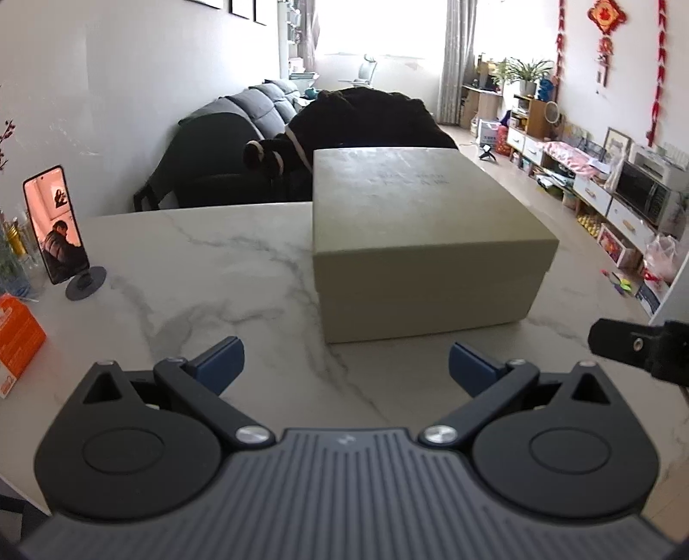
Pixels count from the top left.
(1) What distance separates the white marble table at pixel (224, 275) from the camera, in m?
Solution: Around 0.412 m
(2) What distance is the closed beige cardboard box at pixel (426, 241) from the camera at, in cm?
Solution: Around 26.3 cm
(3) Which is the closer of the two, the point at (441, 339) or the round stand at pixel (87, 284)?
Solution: The point at (441, 339)
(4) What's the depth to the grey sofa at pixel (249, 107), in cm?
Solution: Around 175.5 cm
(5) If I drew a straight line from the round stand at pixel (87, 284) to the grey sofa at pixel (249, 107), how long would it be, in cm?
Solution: Around 171.9 cm
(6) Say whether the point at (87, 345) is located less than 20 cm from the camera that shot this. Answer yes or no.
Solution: No
